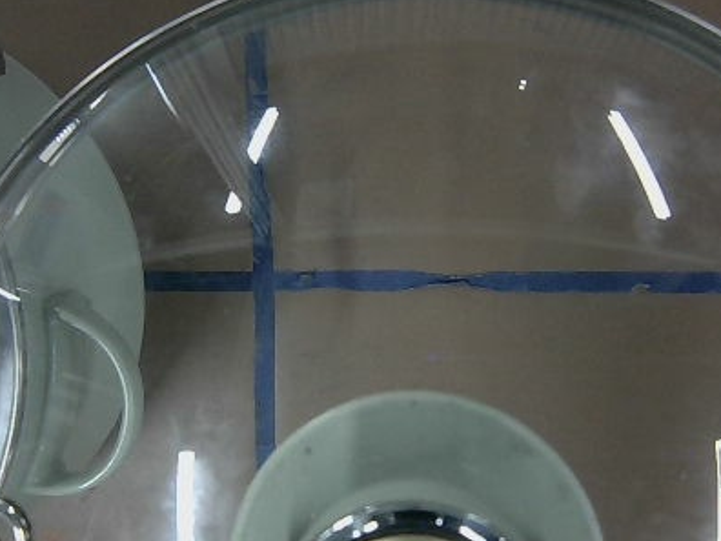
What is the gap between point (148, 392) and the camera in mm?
412

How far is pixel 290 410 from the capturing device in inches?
16.12

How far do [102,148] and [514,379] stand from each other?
24.0 centimetres

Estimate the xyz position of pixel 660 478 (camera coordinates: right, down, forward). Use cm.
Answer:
(14.2, 9.8, 39.6)

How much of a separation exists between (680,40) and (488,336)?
22.2 cm

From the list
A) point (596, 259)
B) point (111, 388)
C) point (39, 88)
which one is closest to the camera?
point (111, 388)

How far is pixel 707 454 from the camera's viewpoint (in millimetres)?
392

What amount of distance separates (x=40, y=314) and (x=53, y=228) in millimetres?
47

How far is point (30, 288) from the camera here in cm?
23.6

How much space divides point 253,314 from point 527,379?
0.134 metres

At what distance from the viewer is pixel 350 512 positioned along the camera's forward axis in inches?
5.46

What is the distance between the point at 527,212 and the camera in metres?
0.381

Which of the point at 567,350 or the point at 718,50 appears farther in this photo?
the point at 567,350

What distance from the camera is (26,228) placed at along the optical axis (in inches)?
8.56

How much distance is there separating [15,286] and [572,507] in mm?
155

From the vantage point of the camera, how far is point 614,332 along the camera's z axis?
0.389 metres

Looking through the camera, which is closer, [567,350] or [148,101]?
[148,101]

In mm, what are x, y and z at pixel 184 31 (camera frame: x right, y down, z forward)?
(-42, -57, 202)

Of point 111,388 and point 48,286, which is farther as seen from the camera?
point 111,388

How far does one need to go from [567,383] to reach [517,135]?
0.118m

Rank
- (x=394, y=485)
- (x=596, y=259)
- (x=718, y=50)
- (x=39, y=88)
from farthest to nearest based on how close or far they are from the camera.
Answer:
1. (x=596, y=259)
2. (x=39, y=88)
3. (x=718, y=50)
4. (x=394, y=485)

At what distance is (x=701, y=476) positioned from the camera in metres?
0.393

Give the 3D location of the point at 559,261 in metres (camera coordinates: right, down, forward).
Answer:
(0.091, -0.004, 0.387)
